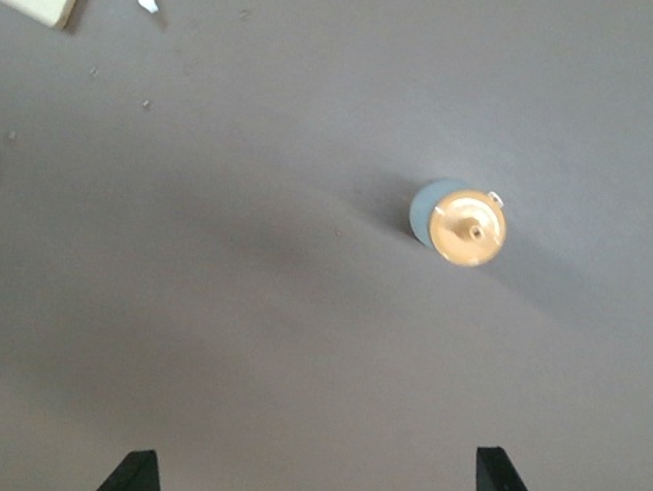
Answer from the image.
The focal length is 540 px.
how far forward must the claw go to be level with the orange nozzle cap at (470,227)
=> 22.2 cm
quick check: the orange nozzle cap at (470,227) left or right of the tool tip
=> right
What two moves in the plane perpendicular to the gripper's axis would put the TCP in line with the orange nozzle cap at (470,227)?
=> right: 9.4 cm and up: 5.8 cm
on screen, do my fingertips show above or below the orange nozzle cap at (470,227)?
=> below
